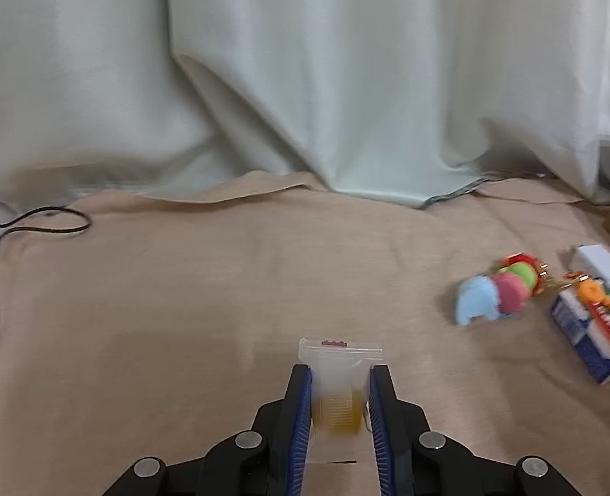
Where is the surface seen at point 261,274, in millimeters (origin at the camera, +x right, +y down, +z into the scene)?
(-32, 20, 250)

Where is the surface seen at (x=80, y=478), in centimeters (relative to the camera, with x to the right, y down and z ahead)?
(-14.0, 12.8, 13.4)

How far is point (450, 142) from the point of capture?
0.343 metres

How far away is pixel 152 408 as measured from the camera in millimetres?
172

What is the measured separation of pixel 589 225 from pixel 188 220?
0.431 m

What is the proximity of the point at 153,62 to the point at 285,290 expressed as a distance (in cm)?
21.6

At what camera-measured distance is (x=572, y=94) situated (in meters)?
0.220

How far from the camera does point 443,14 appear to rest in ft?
0.797

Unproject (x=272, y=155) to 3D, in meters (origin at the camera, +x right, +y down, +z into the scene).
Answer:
(-0.031, -0.087, 0.309)

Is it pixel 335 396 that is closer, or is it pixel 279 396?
pixel 335 396

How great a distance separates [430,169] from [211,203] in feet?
0.762

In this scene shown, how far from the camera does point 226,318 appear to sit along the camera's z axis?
221 mm

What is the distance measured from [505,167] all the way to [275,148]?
0.265 m

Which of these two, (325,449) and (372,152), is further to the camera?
(372,152)

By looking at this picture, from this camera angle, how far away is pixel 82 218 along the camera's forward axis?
0.324m

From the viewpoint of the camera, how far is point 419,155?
1.131ft

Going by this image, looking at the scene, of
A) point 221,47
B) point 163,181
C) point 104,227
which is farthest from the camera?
point 163,181

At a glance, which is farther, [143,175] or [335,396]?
[143,175]

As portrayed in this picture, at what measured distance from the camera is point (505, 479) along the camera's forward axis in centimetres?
5.8

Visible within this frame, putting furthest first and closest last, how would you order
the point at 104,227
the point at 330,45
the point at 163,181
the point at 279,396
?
the point at 163,181, the point at 104,227, the point at 330,45, the point at 279,396

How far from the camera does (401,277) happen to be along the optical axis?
243 mm

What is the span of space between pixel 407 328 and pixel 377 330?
2.0 cm

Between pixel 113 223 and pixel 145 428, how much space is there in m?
0.228
